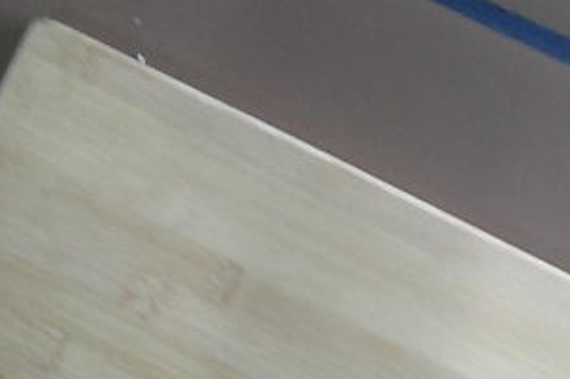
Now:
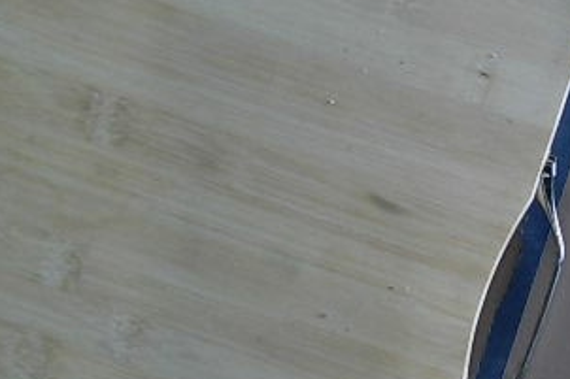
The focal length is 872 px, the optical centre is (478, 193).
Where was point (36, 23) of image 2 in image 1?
[266, 338]
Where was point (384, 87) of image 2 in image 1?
out of view
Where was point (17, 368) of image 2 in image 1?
out of view
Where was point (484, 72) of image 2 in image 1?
out of view
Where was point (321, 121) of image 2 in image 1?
out of view
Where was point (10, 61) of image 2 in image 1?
[235, 368]
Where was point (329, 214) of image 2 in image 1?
out of view
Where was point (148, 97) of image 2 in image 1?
out of view
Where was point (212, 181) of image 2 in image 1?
out of view
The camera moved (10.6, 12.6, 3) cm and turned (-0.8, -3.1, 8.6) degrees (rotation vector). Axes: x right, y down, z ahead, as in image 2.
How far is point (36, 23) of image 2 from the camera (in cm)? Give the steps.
In image 1: (266, 338)
Lens distortion: small
Corrected for the turn = (266, 338) rotated by (0.8, 3.1, -8.6) degrees = (338, 350)
Parallax in y = 350 - 23 = 327 px
Pixels from centre = 350 - 193 = 157 px
Depth = (focal length · move down - pixels from centre · move ahead) / parallax = (872 · 12.6 - 157 · 3) / 327 = (10987.2 - 471) / 327 = 10516.2 / 327 = 32.2 cm
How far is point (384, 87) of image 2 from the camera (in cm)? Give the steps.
In image 1: out of view, so can't triangulate
Depth by eye ≈ 31.4 cm
